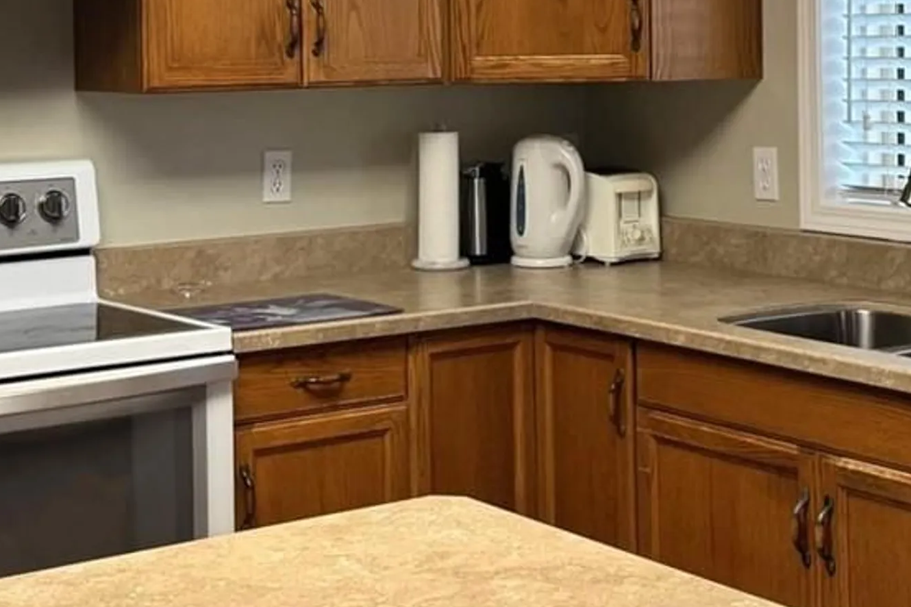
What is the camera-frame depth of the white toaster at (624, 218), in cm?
419.5
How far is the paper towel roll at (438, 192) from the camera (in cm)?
414.5
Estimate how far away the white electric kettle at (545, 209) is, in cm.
416.8
